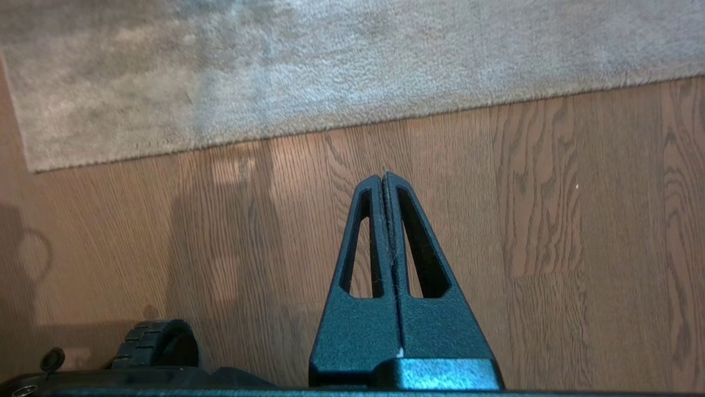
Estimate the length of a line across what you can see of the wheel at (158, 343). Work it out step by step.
Real size ≈ 10.8 cm
Endpoints: (121, 345), (196, 342)
Apparent size = √((196 − 121)² + (345 − 342)²) = 75 px
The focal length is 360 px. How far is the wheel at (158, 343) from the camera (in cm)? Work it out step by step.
Depth = focal length × real size / apparent size = 360 × 10.8 / 75 = 51.8 cm
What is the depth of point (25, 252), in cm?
58.9
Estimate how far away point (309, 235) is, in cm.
56.6
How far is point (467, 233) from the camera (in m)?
0.55
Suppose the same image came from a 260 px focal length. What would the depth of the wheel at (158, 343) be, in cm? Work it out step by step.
Depth = focal length × real size / apparent size = 260 × 10.8 / 75 = 37.4 cm
